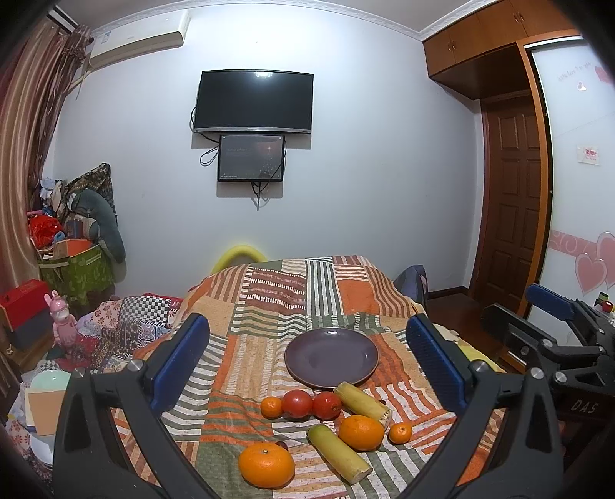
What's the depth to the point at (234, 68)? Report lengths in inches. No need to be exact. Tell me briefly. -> In this image, the depth of the point at (234, 68) is roughly 46 in.
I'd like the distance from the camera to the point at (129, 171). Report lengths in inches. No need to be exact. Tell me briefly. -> Measured from the camera, the point at (129, 171) is 46 in away.
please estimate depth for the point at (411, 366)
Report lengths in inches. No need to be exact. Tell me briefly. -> The point at (411, 366) lies at roughly 16 in from the camera.
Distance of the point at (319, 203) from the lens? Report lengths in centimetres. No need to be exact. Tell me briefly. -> The camera is separated from the point at (319, 203) by 154 cm.
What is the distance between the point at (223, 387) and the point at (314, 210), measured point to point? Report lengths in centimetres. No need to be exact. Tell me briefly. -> Between the point at (223, 387) and the point at (314, 210), the distance is 130 cm.
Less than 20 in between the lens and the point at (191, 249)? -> No
